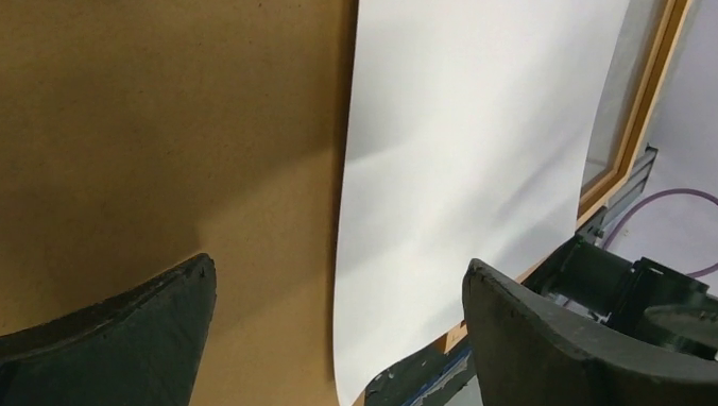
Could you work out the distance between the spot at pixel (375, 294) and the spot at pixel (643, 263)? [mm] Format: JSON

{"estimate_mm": 325}

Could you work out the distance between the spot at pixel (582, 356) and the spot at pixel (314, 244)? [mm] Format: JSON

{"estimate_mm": 143}

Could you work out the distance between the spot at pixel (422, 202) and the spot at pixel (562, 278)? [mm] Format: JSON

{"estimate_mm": 304}

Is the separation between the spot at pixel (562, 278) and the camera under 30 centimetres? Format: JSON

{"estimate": false}

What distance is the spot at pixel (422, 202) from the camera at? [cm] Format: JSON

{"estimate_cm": 23.8}

